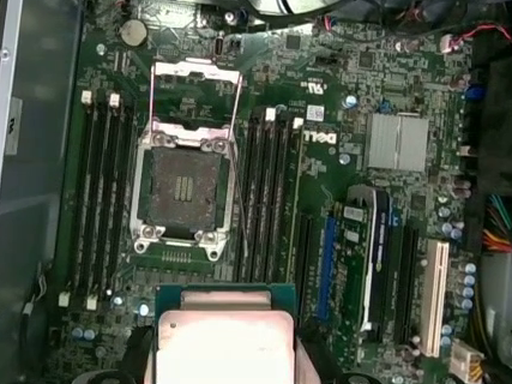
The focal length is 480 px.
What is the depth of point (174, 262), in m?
0.36
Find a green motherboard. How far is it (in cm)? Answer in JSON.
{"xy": [290, 156], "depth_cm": 36.3}
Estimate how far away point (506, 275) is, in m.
0.34
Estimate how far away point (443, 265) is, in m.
0.35
